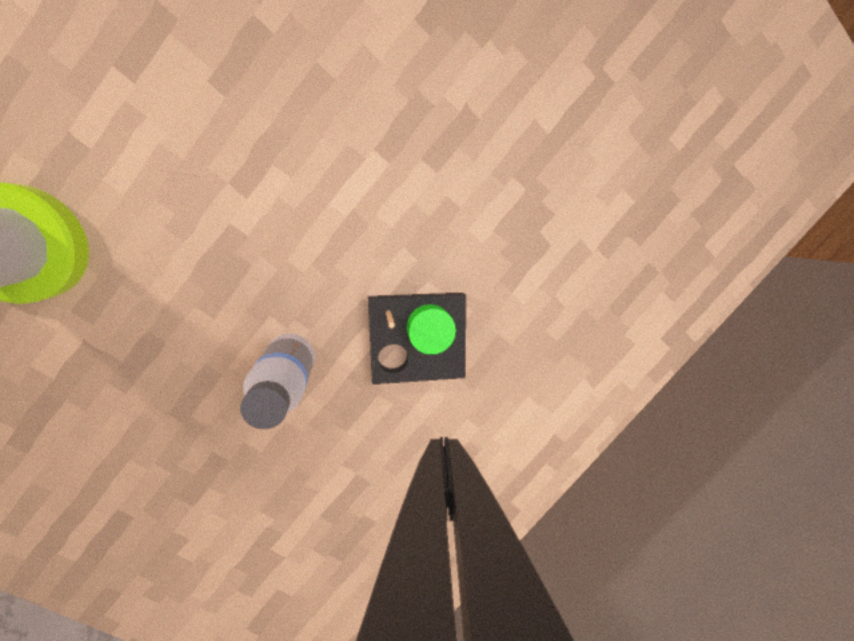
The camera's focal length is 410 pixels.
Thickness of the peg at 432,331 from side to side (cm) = 4
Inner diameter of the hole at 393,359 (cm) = 3
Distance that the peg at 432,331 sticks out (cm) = 2
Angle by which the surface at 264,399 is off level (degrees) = 0
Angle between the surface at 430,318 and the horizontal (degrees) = 1
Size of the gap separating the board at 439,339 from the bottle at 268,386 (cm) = 5
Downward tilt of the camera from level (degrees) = 73
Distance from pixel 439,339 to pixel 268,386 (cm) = 15
